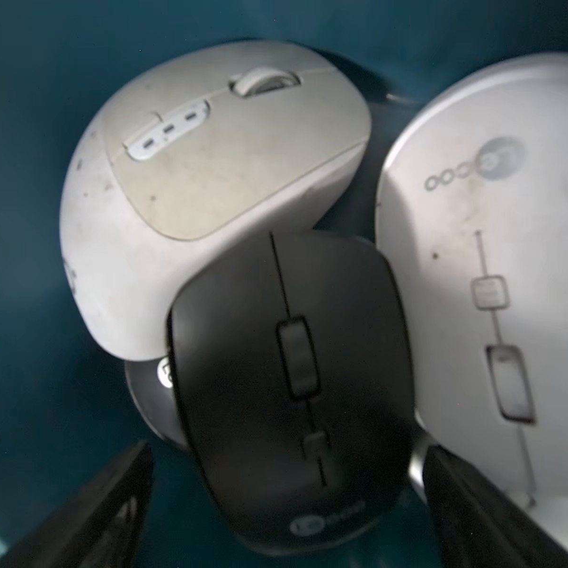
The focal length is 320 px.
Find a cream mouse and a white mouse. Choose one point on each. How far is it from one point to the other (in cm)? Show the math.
Cream mouse: at (205, 187), depth ≈ 7.6 cm
White mouse: at (538, 295), depth ≈ 6.8 cm
Offset in the image plane ≈ 7.7 cm
Depth offset = 7.6 - 6.8 = 0.8 cm
Distance = sqrt(offset in the image plane^2 + depth offset^2) = sqrt(7.7^2 + 0.8^2) = 7.7 cm
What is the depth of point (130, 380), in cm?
11.2
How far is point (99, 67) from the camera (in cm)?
9.0
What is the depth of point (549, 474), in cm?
6.9
